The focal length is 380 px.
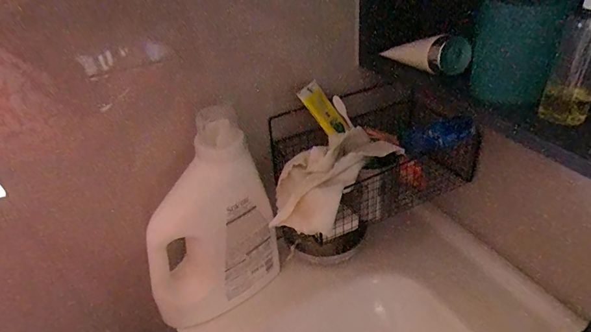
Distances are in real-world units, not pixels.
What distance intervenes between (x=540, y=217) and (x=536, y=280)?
0.093 meters

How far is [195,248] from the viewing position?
0.478 meters

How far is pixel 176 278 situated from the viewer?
0.493m

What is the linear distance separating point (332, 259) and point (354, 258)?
1.30 inches

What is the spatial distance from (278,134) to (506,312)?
431 mm

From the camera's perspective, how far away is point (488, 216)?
22.06 inches

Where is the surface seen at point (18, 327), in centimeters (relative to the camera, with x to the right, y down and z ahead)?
(-34.9, 20.4, 47.2)

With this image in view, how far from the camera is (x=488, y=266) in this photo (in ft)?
1.862

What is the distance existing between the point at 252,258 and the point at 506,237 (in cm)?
37.5

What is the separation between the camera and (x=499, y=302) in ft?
1.842

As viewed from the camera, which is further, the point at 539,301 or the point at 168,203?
the point at 539,301

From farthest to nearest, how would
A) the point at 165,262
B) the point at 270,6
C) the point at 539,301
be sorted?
the point at 539,301
the point at 165,262
the point at 270,6

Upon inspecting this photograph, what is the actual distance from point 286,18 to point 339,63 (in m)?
0.129

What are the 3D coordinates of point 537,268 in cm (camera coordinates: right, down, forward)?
(35.1, 14.9, 54.5)

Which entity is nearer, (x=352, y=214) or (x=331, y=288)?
(x=352, y=214)

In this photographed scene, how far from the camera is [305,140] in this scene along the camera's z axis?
2.000ft

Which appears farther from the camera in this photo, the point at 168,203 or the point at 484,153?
the point at 484,153

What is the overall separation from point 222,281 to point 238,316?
6.6cm

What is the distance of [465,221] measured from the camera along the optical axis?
57.0cm

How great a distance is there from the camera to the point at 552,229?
0.534m

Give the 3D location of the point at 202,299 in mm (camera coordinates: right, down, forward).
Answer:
(-128, 185, 519)

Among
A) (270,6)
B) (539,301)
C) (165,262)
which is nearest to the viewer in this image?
(270,6)

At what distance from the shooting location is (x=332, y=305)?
556 mm
